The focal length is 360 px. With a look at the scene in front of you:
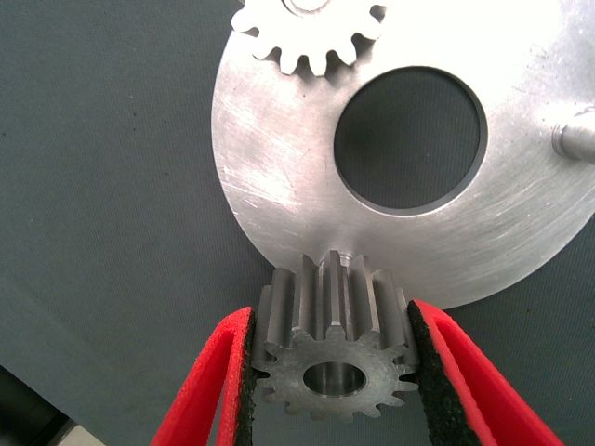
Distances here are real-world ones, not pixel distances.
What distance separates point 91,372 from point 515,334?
21.5 centimetres

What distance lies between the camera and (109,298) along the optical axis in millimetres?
175

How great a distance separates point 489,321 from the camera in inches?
6.06

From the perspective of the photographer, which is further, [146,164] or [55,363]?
[55,363]

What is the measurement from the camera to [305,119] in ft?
0.41

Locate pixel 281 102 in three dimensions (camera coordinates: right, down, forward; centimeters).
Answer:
(-0.6, -4.4, 12.3)

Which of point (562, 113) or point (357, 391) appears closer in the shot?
point (357, 391)

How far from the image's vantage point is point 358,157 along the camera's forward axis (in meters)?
0.13

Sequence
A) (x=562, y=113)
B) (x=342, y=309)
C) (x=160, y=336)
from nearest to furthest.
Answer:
(x=342, y=309)
(x=562, y=113)
(x=160, y=336)

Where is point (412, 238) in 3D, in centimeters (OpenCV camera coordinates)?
(4.3, 0.3, 13.7)

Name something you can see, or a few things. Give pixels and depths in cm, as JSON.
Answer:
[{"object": "planetary gear", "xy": [330, 348], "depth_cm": 8.3}]

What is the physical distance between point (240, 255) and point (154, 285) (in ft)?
0.15

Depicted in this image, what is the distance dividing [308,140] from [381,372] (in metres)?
0.08

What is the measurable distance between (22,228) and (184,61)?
112mm

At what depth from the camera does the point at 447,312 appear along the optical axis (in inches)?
6.03

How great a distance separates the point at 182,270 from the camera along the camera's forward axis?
0.16 metres

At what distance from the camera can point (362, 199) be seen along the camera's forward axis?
13.8 centimetres

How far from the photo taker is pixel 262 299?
97 millimetres
